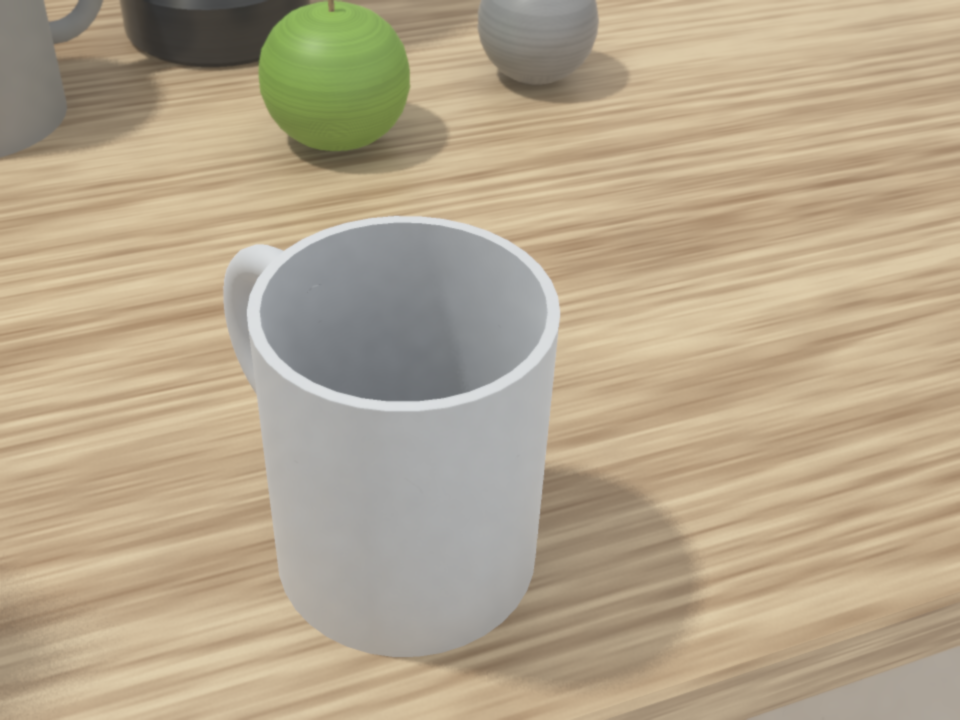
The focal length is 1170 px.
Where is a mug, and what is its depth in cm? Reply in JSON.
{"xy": [400, 479], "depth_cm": 26.8}
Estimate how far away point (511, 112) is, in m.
0.538
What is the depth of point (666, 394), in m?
0.397
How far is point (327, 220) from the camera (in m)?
0.468
